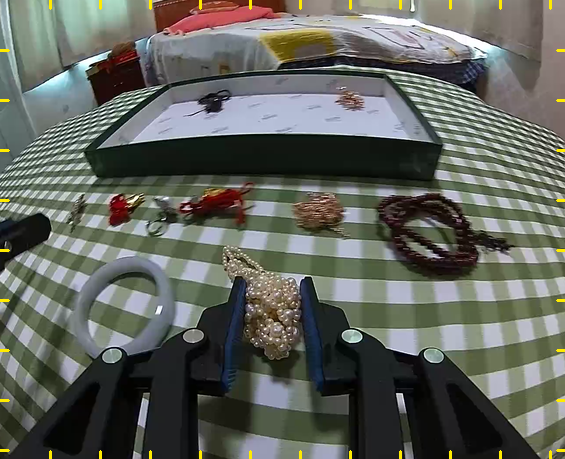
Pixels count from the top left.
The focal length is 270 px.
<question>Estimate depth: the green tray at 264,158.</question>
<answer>about 7.9in</answer>
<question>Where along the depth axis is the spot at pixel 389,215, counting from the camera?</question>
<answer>about 6.2in</answer>
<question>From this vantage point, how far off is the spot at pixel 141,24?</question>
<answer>about 62.0in</answer>
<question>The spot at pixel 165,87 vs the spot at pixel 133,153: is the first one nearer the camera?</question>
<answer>no</answer>
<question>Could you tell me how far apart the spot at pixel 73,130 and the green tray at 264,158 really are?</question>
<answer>about 18.3in</answer>
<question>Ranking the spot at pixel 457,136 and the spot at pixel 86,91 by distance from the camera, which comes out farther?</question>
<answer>the spot at pixel 86,91</answer>
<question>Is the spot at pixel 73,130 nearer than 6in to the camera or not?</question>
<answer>no</answer>
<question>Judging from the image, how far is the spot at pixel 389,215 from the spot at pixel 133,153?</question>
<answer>about 8.4in</answer>
